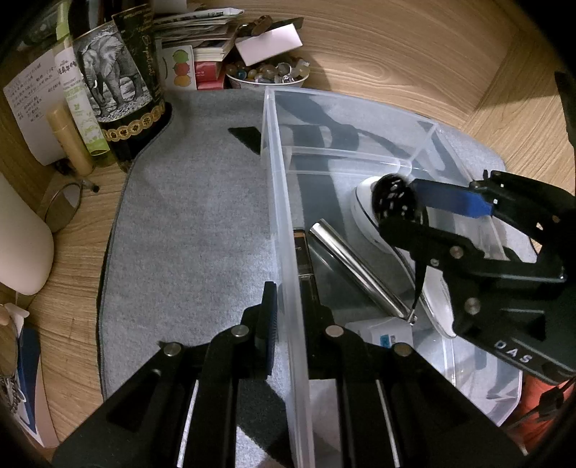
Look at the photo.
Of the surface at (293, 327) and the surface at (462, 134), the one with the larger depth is the surface at (462, 134).
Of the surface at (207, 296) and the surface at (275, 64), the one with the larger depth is the surface at (275, 64).
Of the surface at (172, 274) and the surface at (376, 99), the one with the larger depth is the surface at (376, 99).
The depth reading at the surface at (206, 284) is 137 millimeters.
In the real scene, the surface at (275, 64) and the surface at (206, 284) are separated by 250 millimeters, point to point.
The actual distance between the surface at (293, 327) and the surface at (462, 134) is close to 450 millimeters.
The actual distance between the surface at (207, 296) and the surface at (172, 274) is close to 30 millimeters.
